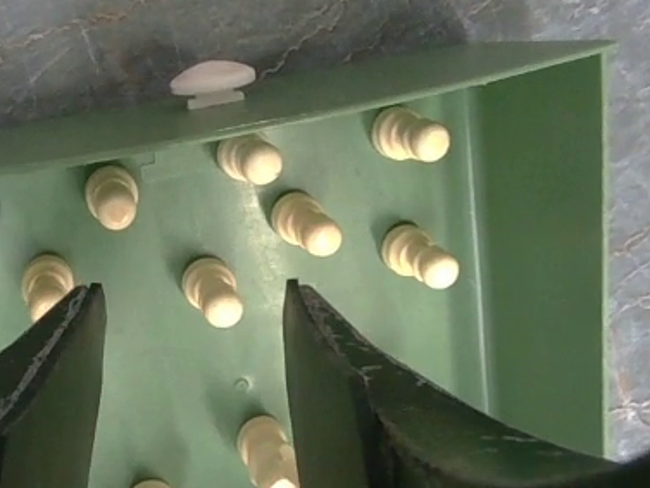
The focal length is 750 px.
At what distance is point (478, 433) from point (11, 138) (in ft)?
0.478

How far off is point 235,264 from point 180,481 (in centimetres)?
7.8

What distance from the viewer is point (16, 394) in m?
0.085

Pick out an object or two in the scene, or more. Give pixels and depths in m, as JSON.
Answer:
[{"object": "green tray", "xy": [550, 278], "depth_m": 0.232}]

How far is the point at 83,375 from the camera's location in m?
0.115

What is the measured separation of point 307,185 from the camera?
0.237 m

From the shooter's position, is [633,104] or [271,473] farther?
[633,104]

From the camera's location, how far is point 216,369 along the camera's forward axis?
9.56 inches

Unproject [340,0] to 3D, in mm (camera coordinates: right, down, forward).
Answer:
(4, -74, 226)

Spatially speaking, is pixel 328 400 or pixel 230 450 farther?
pixel 230 450

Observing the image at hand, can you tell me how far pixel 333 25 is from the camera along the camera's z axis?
22.8 centimetres

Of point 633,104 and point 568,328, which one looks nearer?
point 568,328

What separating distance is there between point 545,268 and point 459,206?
0.037 metres

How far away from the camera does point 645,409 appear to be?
311 mm

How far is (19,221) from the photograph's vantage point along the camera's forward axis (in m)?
0.208

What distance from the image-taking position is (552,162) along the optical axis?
0.218 meters

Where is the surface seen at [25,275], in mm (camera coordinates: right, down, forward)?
(-89, 9, 209)

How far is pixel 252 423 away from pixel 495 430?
17.6 cm
